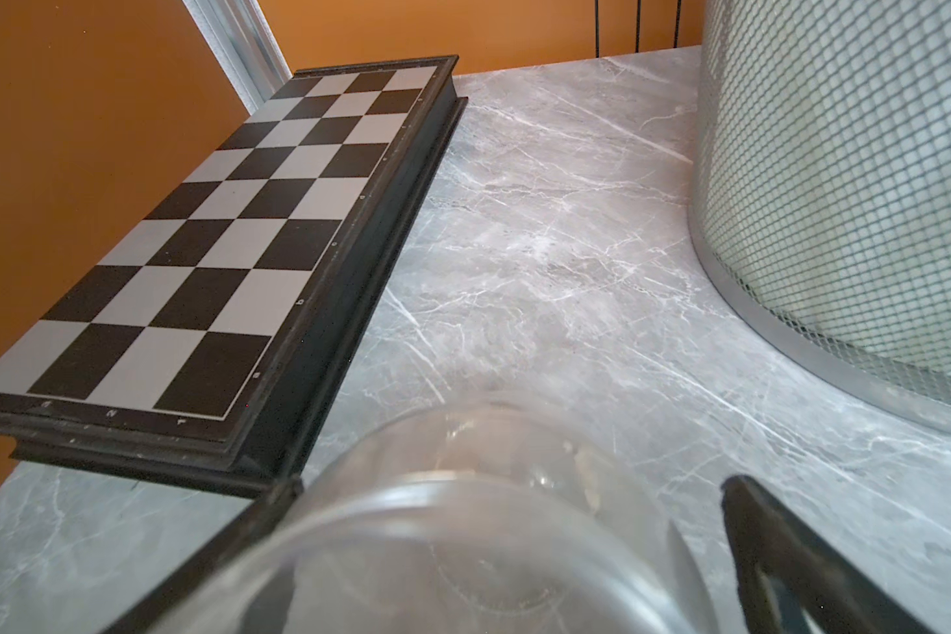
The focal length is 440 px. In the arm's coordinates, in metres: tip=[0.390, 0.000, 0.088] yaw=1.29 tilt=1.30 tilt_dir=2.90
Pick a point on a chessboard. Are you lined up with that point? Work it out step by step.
Chessboard: pixel (177, 372)
Where the gripper would land if it went straight down: (547, 589)
Offset right in the image ≈ -0.152 m
Offset up in the image ≈ 0.068 m
Image right, in the arm's axes = (cos(yaw), sin(yaw)) = (cos(1.29), sin(1.29)) = (0.277, 0.961)
Image up, in the arm's axes = (-sin(yaw), cos(yaw)) = (-0.961, 0.277)
Move = offset right × image right + offset up × image up = -0.152 × (0.277, 0.961) + 0.068 × (-0.961, 0.277) = (-0.107, -0.127) m
Goal = tip + move = (0.390, 0.000) + (-0.107, -0.127) = (0.283, -0.127) m
Distance to move = √((-0.107)² + (-0.127)²) = 0.166 m
Lined up (within 0.02 m)? 0.166 ≥ 0.02, so no
